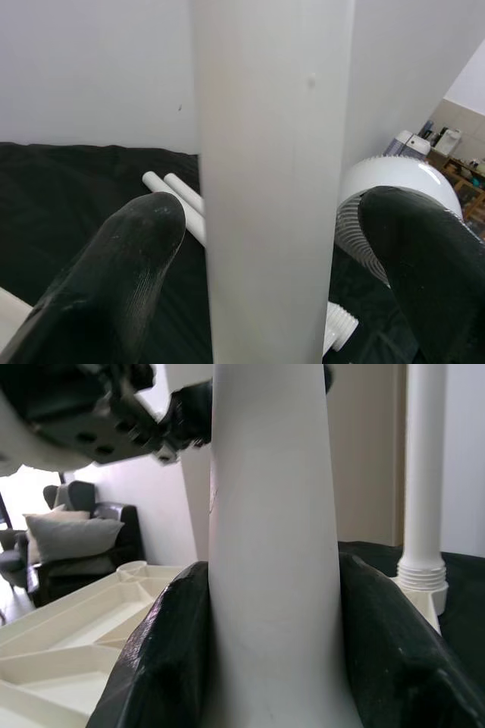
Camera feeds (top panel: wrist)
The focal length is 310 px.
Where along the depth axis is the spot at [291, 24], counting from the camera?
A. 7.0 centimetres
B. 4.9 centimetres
A
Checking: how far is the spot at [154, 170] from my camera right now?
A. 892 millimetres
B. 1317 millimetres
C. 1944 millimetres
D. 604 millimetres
D
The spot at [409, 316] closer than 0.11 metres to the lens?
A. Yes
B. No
A
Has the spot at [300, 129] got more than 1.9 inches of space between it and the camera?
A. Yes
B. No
A
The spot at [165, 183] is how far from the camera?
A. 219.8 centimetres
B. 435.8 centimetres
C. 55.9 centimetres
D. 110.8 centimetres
C
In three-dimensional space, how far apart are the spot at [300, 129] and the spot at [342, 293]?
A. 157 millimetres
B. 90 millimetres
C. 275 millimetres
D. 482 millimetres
D
